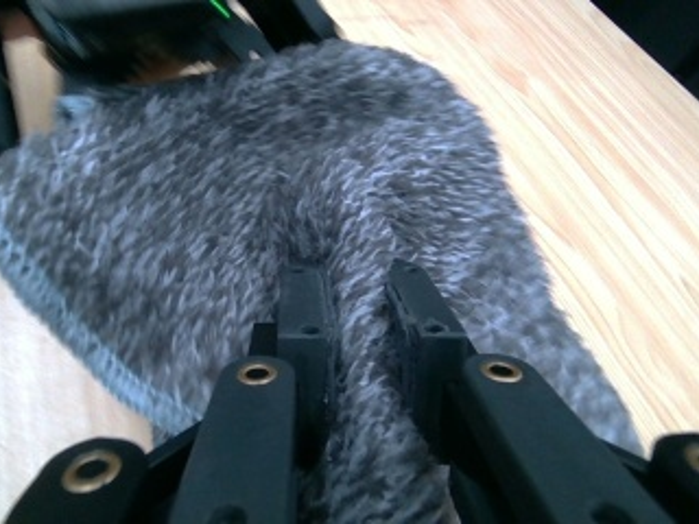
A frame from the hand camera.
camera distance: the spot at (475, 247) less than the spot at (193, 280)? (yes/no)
No.

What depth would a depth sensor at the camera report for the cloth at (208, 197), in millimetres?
105 mm.

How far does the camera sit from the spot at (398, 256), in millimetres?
104 mm.

